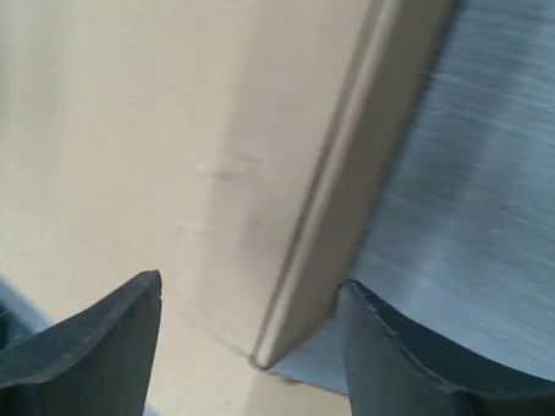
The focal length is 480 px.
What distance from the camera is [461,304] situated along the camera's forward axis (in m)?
0.20

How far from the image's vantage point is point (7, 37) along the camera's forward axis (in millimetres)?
248

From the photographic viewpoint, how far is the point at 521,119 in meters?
0.18

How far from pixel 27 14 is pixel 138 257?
13.6cm

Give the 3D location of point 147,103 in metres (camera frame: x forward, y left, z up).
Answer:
(0.200, 0.055, 0.044)

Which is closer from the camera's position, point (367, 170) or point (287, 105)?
point (287, 105)

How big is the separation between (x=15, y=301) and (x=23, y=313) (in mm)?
16

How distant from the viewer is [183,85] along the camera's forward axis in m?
0.19

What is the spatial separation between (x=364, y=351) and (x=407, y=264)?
0.11m

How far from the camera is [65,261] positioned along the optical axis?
245 mm

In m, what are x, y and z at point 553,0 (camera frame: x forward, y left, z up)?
(0.176, -0.097, 0.073)

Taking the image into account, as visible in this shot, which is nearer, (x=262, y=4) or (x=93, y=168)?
(x=262, y=4)

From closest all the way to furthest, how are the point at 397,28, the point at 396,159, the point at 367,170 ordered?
the point at 397,28, the point at 367,170, the point at 396,159

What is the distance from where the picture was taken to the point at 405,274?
21.5 cm

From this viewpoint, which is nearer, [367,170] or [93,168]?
[367,170]

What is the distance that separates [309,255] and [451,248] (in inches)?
2.69

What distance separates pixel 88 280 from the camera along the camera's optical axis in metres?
0.24

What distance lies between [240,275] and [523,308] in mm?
113

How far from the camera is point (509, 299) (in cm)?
19.4

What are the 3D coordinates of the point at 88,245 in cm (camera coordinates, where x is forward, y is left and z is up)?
(23.3, 9.4, -1.9)

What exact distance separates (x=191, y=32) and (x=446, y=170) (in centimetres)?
11.6

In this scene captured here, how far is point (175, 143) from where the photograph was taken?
19.5 cm

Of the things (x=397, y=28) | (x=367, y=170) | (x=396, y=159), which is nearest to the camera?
(x=397, y=28)
